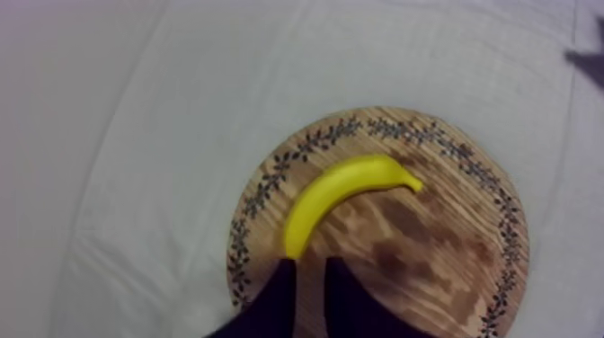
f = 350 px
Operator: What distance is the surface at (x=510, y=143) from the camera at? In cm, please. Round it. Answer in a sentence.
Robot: The estimated depth of the surface at (x=510, y=143) from the camera is 33 centimetres.
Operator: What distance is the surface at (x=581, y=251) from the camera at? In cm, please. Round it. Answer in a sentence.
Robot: The estimated depth of the surface at (x=581, y=251) from the camera is 29 centimetres.
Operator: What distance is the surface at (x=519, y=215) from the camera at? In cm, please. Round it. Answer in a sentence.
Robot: The estimated depth of the surface at (x=519, y=215) from the camera is 31 centimetres.
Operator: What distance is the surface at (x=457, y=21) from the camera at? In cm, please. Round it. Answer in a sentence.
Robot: The estimated depth of the surface at (x=457, y=21) from the camera is 36 centimetres.
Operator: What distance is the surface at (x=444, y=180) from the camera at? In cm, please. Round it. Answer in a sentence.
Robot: The estimated depth of the surface at (x=444, y=180) from the camera is 34 centimetres.
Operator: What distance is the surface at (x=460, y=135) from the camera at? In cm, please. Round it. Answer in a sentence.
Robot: The estimated depth of the surface at (x=460, y=135) from the camera is 33 centimetres.
